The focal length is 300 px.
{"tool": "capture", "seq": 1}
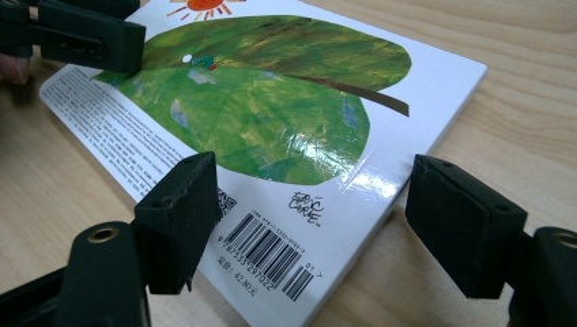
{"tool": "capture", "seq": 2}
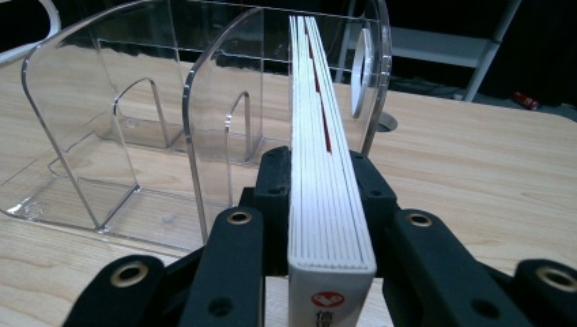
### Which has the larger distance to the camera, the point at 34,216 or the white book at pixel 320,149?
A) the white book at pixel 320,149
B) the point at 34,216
B

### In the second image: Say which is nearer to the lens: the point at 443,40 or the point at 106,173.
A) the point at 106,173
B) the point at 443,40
A

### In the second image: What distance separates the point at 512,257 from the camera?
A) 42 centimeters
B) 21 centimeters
B

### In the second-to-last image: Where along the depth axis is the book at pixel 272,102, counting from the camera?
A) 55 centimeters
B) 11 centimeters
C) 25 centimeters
B

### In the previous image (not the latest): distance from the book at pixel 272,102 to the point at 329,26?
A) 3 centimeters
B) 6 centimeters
B

